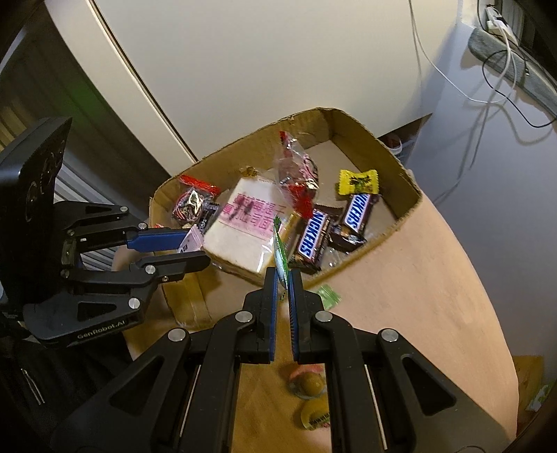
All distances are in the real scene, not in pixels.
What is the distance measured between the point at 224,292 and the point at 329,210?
144mm

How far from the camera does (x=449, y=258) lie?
187mm

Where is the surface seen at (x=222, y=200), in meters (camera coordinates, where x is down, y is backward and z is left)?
(-0.026, -0.267, 0.075)

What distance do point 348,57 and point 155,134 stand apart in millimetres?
282

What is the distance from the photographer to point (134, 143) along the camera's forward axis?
0.979 ft

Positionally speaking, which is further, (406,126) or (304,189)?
(406,126)

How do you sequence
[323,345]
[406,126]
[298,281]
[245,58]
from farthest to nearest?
1. [406,126]
2. [245,58]
3. [298,281]
4. [323,345]

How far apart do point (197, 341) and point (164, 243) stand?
10.7cm

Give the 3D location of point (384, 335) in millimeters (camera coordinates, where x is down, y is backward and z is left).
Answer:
(41, -62, -37)

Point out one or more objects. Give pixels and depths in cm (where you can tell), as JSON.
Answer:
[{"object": "thin green packet", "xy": [281, 258]}, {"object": "green wrapper", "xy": [329, 295], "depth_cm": 20.2}, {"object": "yellow candy", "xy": [359, 181], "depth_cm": 22.0}, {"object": "round tan table", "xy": [435, 279], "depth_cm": 18.3}]

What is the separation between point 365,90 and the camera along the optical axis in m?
0.301

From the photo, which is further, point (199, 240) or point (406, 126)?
point (406, 126)

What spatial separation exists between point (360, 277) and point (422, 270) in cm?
7.3

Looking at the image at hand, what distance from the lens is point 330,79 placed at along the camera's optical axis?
0.260 meters

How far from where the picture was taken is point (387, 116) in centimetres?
38.6

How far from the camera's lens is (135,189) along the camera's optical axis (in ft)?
1.231

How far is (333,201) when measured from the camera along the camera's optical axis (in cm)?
24.0

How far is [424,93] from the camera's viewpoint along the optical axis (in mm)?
361
